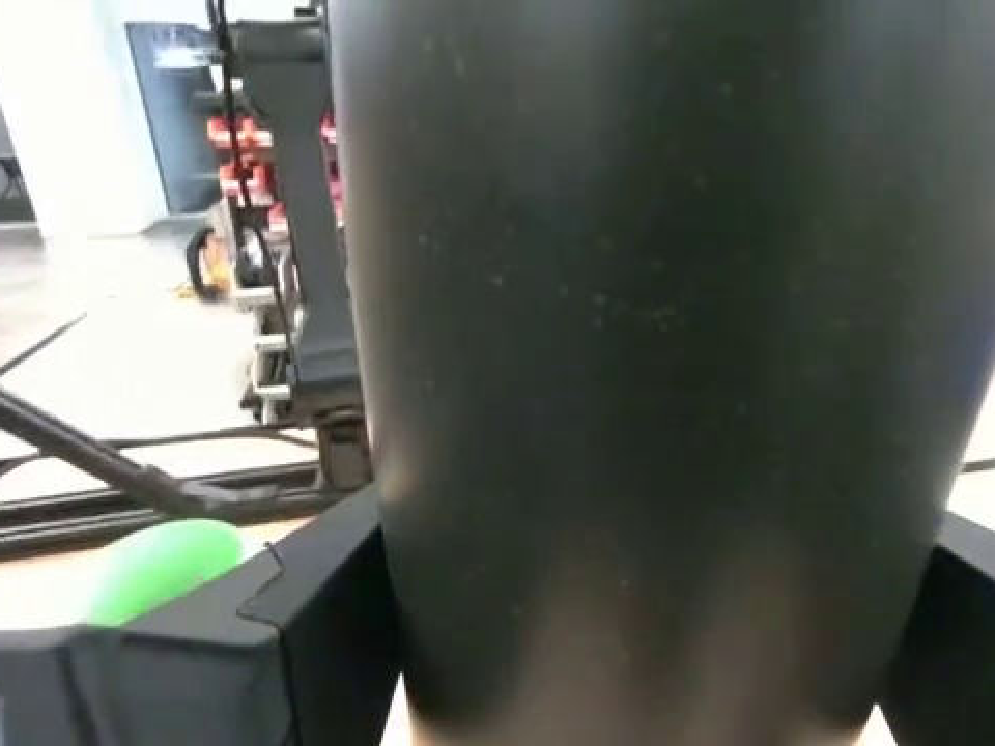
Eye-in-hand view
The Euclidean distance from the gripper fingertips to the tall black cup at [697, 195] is 7.1 cm.
